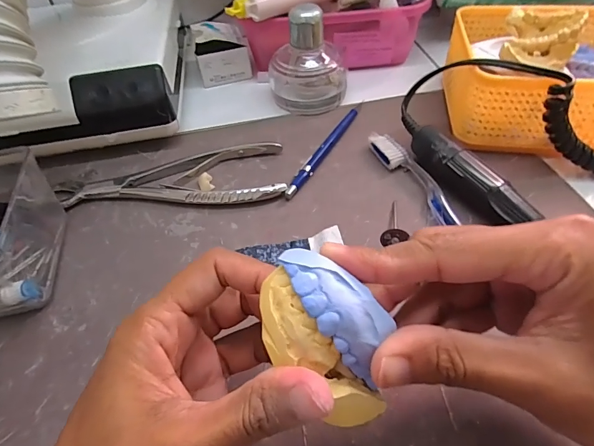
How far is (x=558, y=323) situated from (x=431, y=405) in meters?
0.090

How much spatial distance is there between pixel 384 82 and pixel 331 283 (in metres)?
0.329

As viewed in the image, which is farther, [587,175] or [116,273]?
[587,175]

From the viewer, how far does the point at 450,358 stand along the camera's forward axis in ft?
0.420

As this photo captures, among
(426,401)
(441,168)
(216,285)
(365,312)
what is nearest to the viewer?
(365,312)

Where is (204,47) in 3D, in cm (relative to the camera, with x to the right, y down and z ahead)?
(-9.3, -17.7, 38.2)

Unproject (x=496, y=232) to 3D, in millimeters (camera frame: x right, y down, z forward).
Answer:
(69, 3, 130)

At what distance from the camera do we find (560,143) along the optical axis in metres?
0.278

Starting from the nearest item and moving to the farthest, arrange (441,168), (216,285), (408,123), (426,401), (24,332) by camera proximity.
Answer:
(216,285), (426,401), (24,332), (441,168), (408,123)

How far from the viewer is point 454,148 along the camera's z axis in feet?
0.894

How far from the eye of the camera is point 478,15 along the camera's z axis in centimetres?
33.4

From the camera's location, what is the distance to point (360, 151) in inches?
12.59

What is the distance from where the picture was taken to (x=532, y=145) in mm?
298

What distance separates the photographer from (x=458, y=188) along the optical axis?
26.6 cm

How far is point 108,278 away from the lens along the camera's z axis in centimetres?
24.8

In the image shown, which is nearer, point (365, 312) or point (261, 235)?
point (365, 312)

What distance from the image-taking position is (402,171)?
0.300 meters

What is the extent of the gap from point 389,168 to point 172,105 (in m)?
0.188

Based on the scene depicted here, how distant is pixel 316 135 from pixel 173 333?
0.232m

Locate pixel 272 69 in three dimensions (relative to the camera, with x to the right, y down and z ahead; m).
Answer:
(-0.023, -0.145, 0.358)

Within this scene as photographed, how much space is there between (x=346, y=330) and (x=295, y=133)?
239 millimetres

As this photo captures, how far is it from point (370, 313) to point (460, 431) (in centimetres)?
9.8
